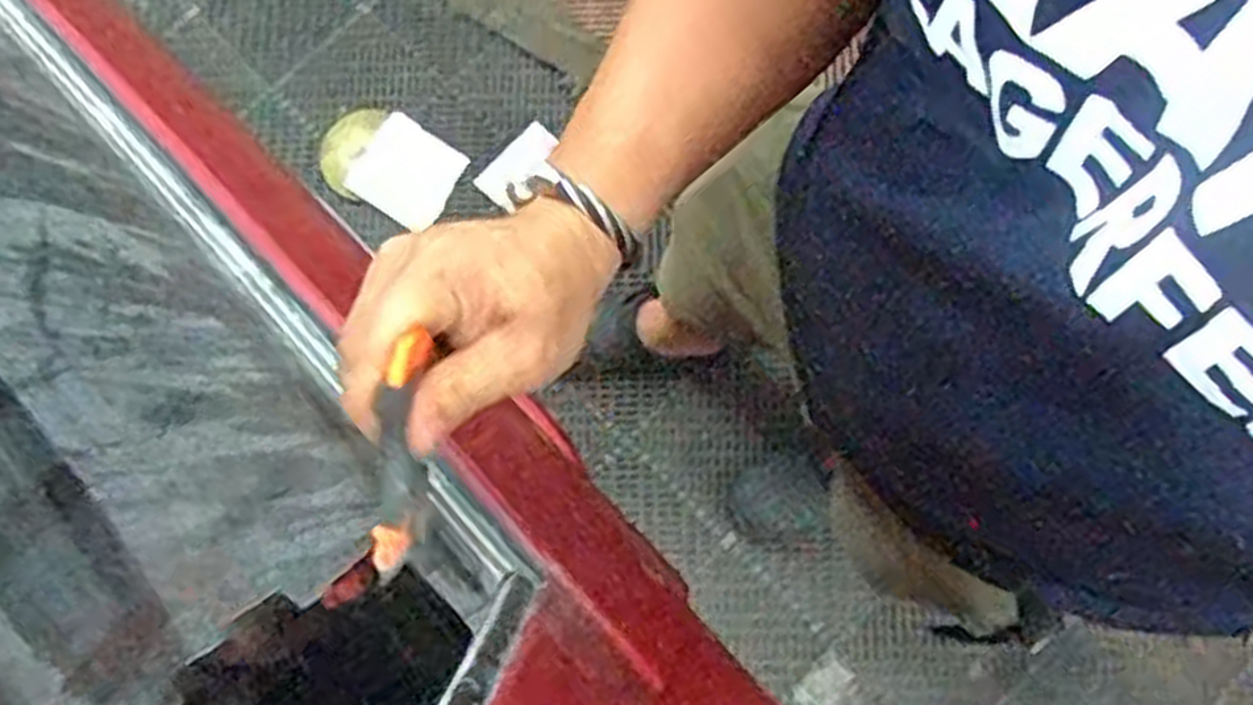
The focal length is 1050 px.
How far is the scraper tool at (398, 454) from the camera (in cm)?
38.9
